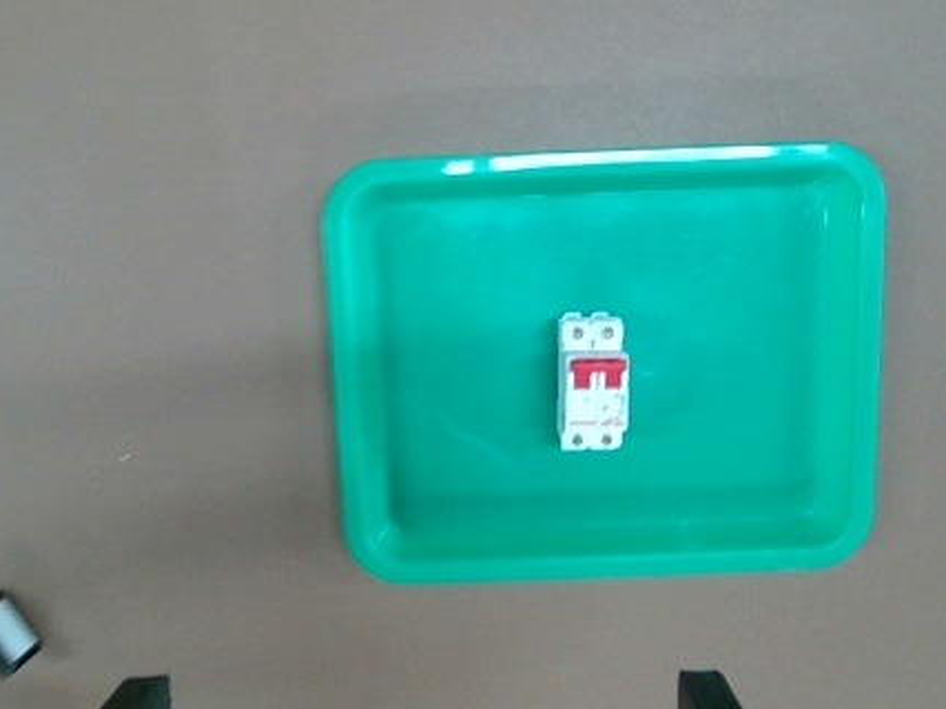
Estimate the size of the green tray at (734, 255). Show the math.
Real span: about 33.2 cm
Edges: (336, 374), (878, 353)
Span in the image = sqrt((878 - 336)^2 + (374 - 353)^2) = 542 px
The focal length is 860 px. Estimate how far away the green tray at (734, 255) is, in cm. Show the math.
Distance from the camera = focal length * real span / span in the image = 860 * 33.2 / 542 = 52.7 cm
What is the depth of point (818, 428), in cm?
54.9
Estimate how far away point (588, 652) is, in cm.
58.0
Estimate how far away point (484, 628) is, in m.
0.579
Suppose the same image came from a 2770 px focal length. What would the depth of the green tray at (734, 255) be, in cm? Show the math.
Distance from the camera = focal length * real span / span in the image = 2770 * 33.2 / 542 = 169.7 cm
